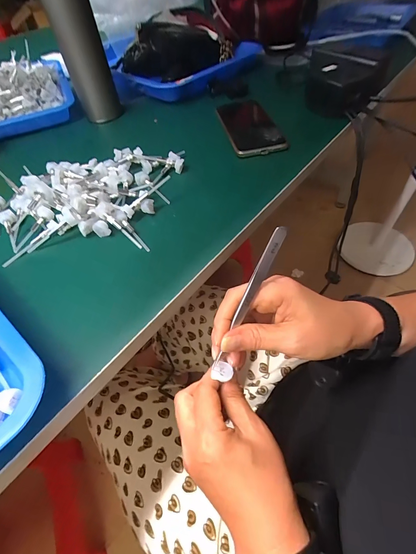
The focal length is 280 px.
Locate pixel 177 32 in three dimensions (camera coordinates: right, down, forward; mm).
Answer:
(-51, -417, 484)

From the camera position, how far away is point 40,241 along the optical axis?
323 mm

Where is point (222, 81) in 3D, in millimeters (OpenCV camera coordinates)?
(27, -354, 514)

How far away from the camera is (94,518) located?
73.8cm

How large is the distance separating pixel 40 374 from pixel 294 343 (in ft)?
0.621

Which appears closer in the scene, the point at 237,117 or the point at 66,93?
the point at 66,93

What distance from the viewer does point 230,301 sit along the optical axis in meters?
0.232

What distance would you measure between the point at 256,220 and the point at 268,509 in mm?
263

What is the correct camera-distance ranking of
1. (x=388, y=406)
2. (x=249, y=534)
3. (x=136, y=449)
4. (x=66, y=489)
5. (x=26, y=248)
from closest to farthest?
(x=249, y=534) → (x=388, y=406) → (x=26, y=248) → (x=136, y=449) → (x=66, y=489)

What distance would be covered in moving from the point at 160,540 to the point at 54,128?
26.01 inches

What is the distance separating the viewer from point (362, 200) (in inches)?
54.31

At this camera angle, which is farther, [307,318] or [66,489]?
[66,489]

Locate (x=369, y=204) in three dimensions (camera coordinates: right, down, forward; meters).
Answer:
(0.799, -0.357, 1.407)

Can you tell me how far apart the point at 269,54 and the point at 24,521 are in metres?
1.275

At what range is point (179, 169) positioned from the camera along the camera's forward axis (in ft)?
1.268

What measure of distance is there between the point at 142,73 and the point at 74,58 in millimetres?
178

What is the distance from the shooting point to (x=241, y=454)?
0.200 metres

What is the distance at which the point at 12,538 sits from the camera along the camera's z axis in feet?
2.413

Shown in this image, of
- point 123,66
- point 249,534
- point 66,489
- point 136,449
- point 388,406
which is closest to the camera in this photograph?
point 249,534

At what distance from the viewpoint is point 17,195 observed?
37.4cm

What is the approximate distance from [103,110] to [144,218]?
29.2 centimetres

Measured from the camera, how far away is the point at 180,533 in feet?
1.066

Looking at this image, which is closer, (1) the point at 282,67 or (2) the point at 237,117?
(1) the point at 282,67
